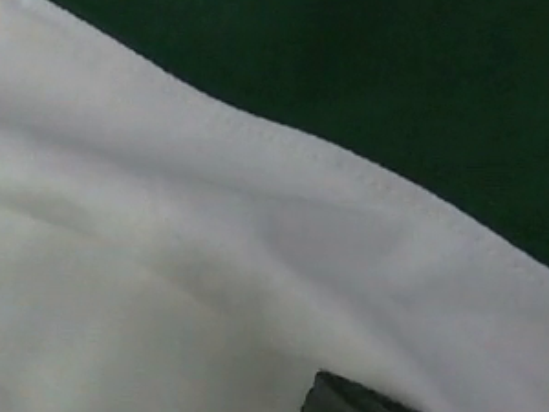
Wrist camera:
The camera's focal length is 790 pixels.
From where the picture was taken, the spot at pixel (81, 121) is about one hundred seventy millimetres away.
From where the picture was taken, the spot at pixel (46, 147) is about one hundred seventy millimetres away.
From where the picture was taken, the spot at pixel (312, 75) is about one hundred sixty-four millimetres away.
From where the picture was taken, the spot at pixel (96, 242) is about one hundred sixty-five millimetres away.
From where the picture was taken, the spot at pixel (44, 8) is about one hundred seventy-five millimetres away.
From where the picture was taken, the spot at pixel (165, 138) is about one hundred sixty-eight millimetres away.
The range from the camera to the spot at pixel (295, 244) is one hundred fifty-nine millimetres.
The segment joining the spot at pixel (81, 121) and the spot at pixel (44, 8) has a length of twenty-eight millimetres.
